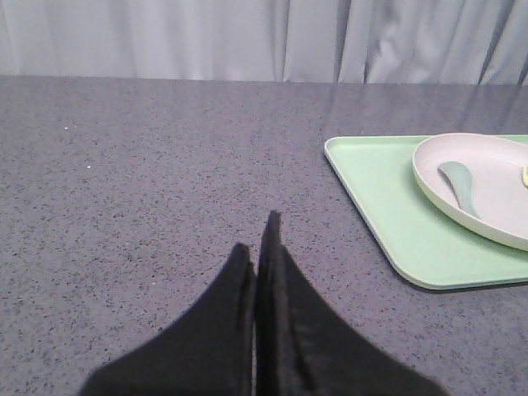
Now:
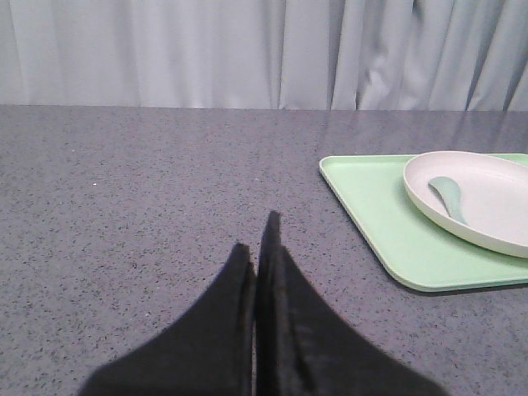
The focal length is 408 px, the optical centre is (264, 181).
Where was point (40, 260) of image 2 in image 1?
[31, 252]
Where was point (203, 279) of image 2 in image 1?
[202, 274]
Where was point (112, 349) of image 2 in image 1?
[106, 351]
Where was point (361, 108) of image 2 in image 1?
[370, 81]
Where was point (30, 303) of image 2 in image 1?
[21, 300]
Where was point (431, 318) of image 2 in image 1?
[437, 318]
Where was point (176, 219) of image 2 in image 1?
[173, 206]
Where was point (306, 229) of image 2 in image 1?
[309, 219]
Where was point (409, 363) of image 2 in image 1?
[413, 366]
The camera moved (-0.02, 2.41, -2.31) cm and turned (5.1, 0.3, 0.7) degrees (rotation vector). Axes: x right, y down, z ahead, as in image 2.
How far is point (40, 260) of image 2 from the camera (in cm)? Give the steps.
Match in image 1: (31, 252)
Lens distortion: small
With the camera's turn undone = (31, 252) rotated by (-5.1, -0.3, -0.7) degrees = (25, 293)
Parallax in y = 293 - 260 = 33 px
Pixels from centre = 293 - 181 = 112 px
Depth = (focal length * move down - pixels from centre * move ahead) / parallax = (408 * 2.41 - 112 * (-2.31)) / 33 = (983.28 - (-258.72)) / 33 = 1242 / 33 = 37.6 cm
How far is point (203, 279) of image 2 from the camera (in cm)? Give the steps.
Match in image 1: (202, 274)
Lens distortion: small
With the camera's turn undone = (202, 274) rotated by (-5.1, -0.3, -0.7) degrees = (200, 314)
Parallax in y = 314 - 279 = 35 px
Pixels from centre = 314 - 181 = 133 px
Depth = (focal length * move down - pixels from centre * move ahead) / parallax = (408 * 2.41 - 133 * (-2.31)) / 35 = (983.28 - (-307.23)) / 35 = 1290.51 / 35 = 36.9 cm
